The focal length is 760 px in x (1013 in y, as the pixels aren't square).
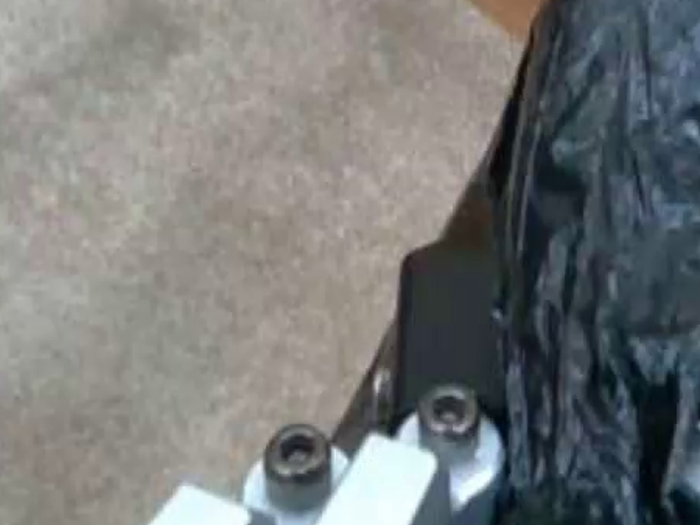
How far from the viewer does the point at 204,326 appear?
0.440 meters

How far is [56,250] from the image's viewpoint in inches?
17.39

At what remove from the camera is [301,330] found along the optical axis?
45.4 cm

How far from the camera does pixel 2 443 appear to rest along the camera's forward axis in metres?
0.385

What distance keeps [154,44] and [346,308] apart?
0.647 feet

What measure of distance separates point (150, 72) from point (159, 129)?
0.131 feet

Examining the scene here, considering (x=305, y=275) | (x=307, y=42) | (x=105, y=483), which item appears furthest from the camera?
(x=307, y=42)

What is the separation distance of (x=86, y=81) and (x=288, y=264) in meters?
0.160

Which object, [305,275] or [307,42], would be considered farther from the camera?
[307,42]

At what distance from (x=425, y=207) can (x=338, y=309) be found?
9.5cm

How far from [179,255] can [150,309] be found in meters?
0.033

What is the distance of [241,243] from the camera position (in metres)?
0.473

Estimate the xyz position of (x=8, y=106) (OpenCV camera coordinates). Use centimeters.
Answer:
(-20.2, -7.1, 48.1)

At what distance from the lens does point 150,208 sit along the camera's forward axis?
18.50 inches

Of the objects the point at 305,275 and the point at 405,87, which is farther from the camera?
the point at 405,87

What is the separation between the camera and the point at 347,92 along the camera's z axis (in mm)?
559

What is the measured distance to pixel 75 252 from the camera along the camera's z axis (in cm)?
44.4

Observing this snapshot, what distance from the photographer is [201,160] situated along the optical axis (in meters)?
0.496

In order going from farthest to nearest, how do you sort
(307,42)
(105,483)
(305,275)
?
(307,42) → (305,275) → (105,483)

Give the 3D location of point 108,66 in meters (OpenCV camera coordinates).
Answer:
(-0.155, -0.097, 0.516)

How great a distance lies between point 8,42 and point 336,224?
222mm

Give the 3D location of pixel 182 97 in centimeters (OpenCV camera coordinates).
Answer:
(-10.9, -8.3, 51.8)

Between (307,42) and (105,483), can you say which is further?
(307,42)
